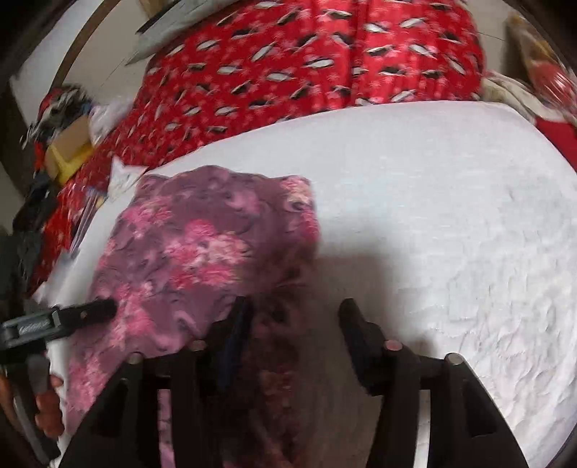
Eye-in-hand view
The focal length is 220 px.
**I'd like the distance from the camera to the point at column 439, row 268. In inches, please. Don't use digits.**
four inches

**Locate any garment with one point.**
column 202, row 252

**Report the depth value at the point at column 383, row 137. In inches, please. Don't use digits.**
eight inches

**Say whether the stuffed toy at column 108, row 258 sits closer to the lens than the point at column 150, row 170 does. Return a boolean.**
not found

